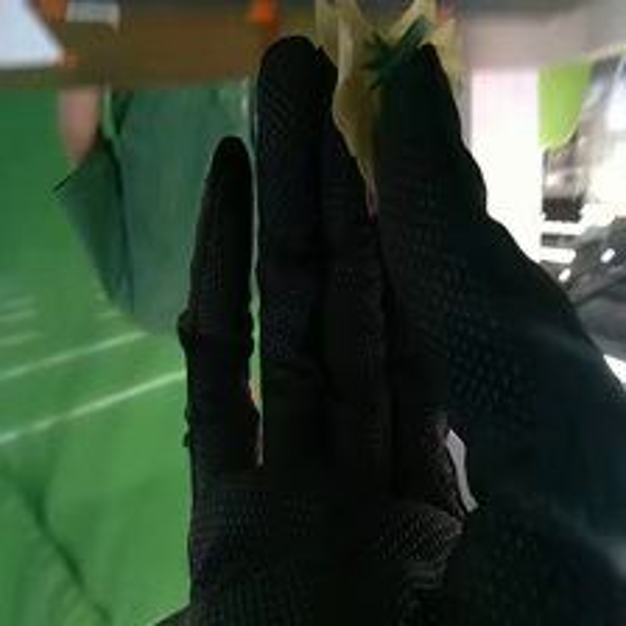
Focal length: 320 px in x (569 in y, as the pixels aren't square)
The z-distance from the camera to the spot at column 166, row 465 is 106 cm.
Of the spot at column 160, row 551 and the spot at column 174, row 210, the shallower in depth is the spot at column 174, row 210.
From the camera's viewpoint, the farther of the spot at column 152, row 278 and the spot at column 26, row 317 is the spot at column 26, row 317.
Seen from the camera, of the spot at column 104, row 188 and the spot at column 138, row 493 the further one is the spot at column 138, row 493.
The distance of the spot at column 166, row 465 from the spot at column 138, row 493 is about 10 cm.
